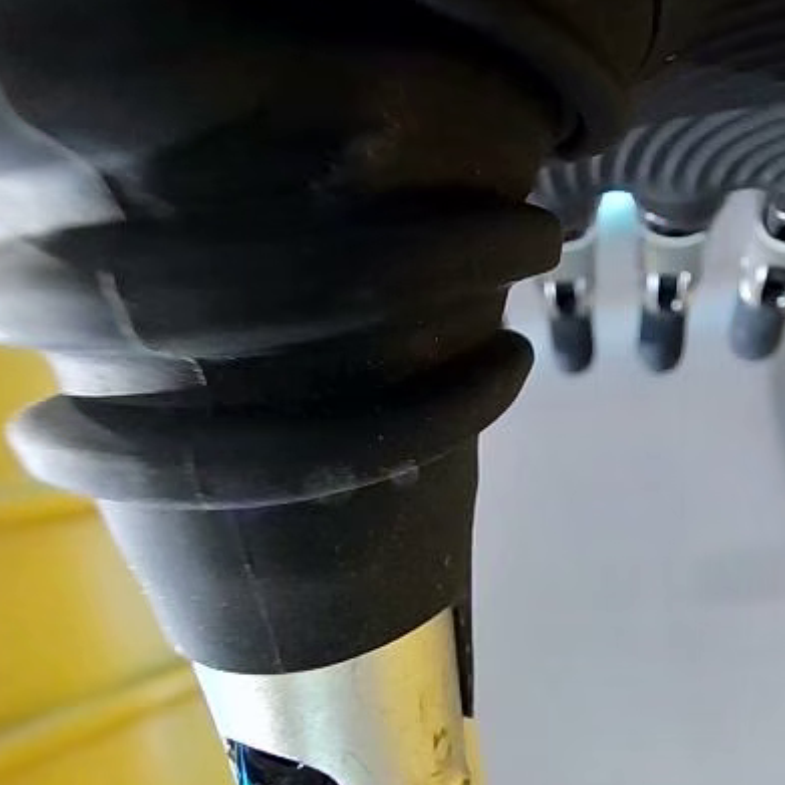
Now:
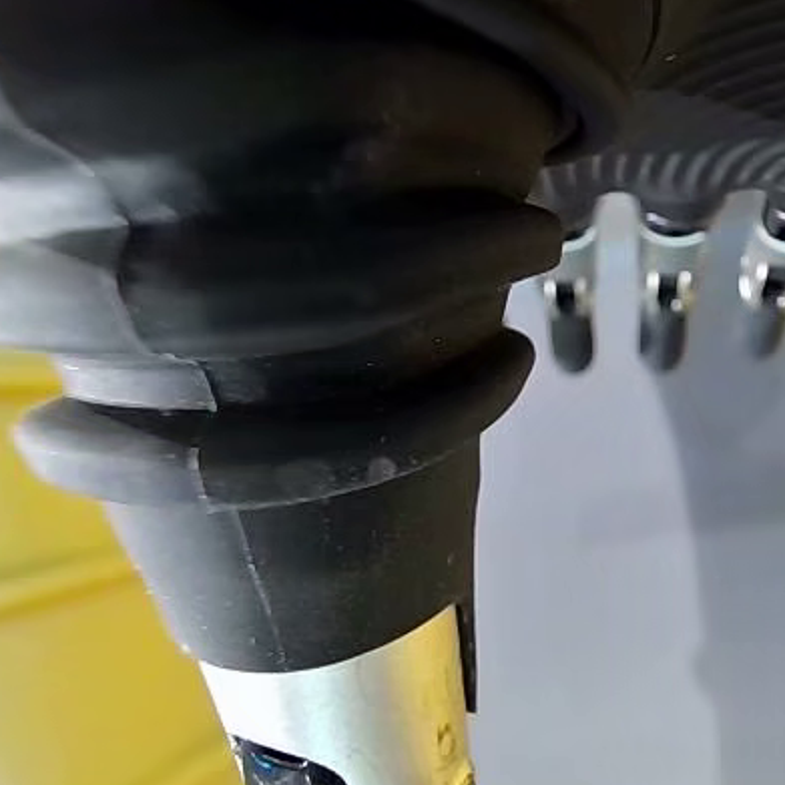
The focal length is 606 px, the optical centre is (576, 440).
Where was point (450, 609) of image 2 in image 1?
on the gripper
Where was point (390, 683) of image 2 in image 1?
on the gripper
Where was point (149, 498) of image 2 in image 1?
on the gripper
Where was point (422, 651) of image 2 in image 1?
on the gripper
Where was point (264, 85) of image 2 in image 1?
on the gripper
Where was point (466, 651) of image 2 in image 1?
on the gripper
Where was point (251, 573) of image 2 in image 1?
on the gripper
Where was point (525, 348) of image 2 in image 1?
on the gripper
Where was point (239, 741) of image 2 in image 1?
on the gripper
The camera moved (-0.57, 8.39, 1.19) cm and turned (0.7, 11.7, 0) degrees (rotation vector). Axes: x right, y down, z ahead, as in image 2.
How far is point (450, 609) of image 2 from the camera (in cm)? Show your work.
Match in image 1: it moves with the camera, so can't triangulate
Estimated depth ≈ 8.1 cm
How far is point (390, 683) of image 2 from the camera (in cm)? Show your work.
Match in image 1: it moves with the camera, so can't triangulate
Estimated depth ≈ 7.9 cm
